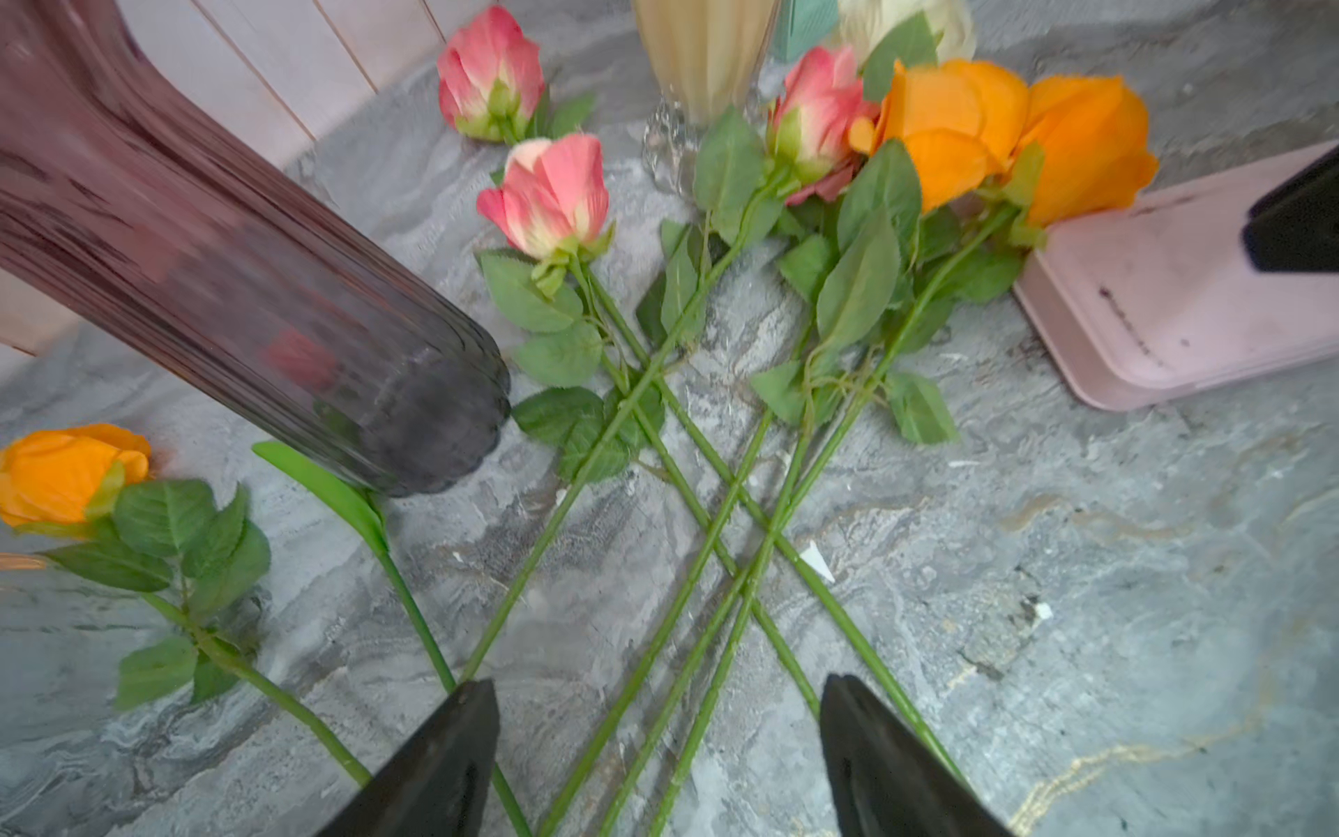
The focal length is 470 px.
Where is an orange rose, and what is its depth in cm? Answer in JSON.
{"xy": [955, 109], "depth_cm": 20.7}
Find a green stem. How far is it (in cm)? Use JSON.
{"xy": [230, 660], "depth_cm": 23.1}
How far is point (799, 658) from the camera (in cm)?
20.8
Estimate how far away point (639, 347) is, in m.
0.265
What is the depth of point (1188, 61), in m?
0.283
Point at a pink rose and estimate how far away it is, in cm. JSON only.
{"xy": [490, 71], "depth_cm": 30.0}
